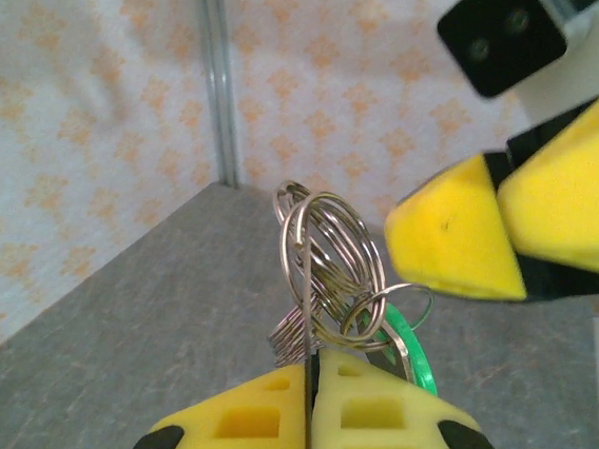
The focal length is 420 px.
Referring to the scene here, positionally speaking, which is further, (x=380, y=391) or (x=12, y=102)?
(x=12, y=102)

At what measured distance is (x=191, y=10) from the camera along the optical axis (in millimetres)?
666

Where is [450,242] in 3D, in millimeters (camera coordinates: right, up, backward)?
(51, -6, -137)

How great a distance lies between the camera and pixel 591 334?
565 mm

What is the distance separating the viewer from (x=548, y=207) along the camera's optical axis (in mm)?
87

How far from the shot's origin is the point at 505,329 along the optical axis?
57.1cm

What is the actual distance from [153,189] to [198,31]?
0.28m

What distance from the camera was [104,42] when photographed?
553 mm

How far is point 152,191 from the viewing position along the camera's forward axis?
718 millimetres

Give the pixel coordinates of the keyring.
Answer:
(327, 253)

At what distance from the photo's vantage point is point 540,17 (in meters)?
0.15

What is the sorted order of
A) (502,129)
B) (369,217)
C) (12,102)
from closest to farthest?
1. (12,102)
2. (502,129)
3. (369,217)

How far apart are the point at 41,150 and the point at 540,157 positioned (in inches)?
22.79

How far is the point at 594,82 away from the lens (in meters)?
0.15

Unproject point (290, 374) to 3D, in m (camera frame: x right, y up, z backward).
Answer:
(-0.002, -0.028, -0.078)

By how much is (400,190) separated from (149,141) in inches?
16.85

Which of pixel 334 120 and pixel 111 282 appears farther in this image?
pixel 334 120

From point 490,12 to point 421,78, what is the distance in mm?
466
